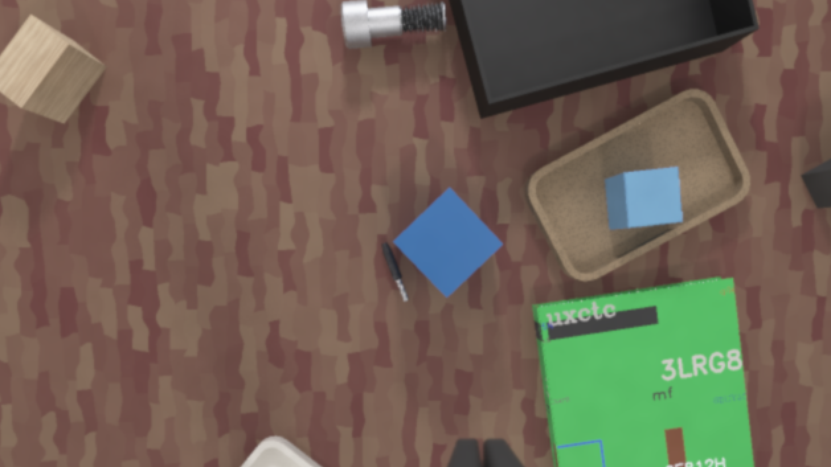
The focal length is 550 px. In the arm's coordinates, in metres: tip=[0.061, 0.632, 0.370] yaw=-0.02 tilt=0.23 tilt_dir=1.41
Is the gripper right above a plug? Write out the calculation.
Plug: pixel (393, 269)
Going straight down, the gripper lands at: (426, 300)
Error right in the image ≈ -0.025 m
Error up in the image ≈ 0.024 m
Image right, in the arm's axes = (cos(yaw), sin(yaw)) = (cos(-0.02), sin(-0.02)) = (1.000, -0.020)
Image up, in the arm's axes = (-sin(yaw), cos(yaw)) = (0.020, 1.000)
Move = error right × image right + error up × image up = -0.025 × (1.000, -0.020) + 0.024 × (0.020, 1.000) = (-0.025, 0.025) m
Goal = tip + move = (0.061, 0.632) + (-0.025, 0.025) = (0.036, 0.657) m
Distance to move = √((-0.025)² + 0.025²) = 0.035 m
Lined up (within 0.02 m)? 0.035 ≥ 0.02, so no
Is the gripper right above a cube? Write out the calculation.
Cube: pixel (447, 242)
Going straight down, the gripper lands at: (426, 300)
Error right in the image ≈ 0.013 m
Error up in the image ≈ 0.044 m
Image right, in the arm's axes = (cos(yaw), sin(yaw)) = (cos(-0.02), sin(-0.02)) = (1.000, -0.020)
Image up, in the arm's axes = (-sin(yaw), cos(yaw)) = (0.020, 1.000)
Move = error right × image right + error up × image up = 0.013 × (1.000, -0.020) + 0.044 × (0.020, 1.000) = (0.014, 0.044) m
Goal = tip + move = (0.061, 0.632) + (0.014, 0.044) = (0.075, 0.676) m
Distance to move = √(0.014² + 0.044²) = 0.046 m
Lined up (within 0.02 m)? 0.046 ≥ 0.02, so no
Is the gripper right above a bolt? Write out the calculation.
Bolt: pixel (387, 21)
Going straight down, the gripper lands at: (426, 300)
Error right in the image ≈ -0.028 m
Error up in the image ≈ 0.200 m
Image right, in the arm's axes = (cos(yaw), sin(yaw)) = (cos(-0.02), sin(-0.02)) = (1.000, -0.020)
Image up, in the arm's axes = (-sin(yaw), cos(yaw)) = (0.020, 1.000)
Move = error right × image right + error up × image up = -0.028 × (1.000, -0.020) + 0.200 × (0.020, 1.000) = (-0.024, 0.201) m
Goal = tip + move = (0.061, 0.632) + (-0.024, 0.201) = (0.037, 0.833) m
Distance to move = √((-0.024)² + 0.201²) = 0.202 m
Lined up (within 0.02 m)? 0.202 ≥ 0.02, so no
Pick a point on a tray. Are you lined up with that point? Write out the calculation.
Tray: pixel (634, 146)
Going straight down, the gripper lands at: (426, 300)
Error right in the image ≈ 0.160 m
Error up in the image ≈ 0.117 m
Image right, in the arm's axes = (cos(yaw), sin(yaw)) = (cos(-0.02), sin(-0.02)) = (1.000, -0.020)
Image up, in the arm's axes = (-sin(yaw), cos(yaw)) = (0.020, 1.000)
Move = error right × image right + error up × image up = 0.160 × (1.000, -0.020) + 0.117 × (0.020, 1.000) = (0.162, 0.114) m
Goal = tip + move = (0.061, 0.632) + (0.162, 0.114) = (0.223, 0.746) m
Distance to move = √(0.162² + 0.114²) = 0.198 m
Lined up (within 0.02 m)? 0.198 ≥ 0.02, so no
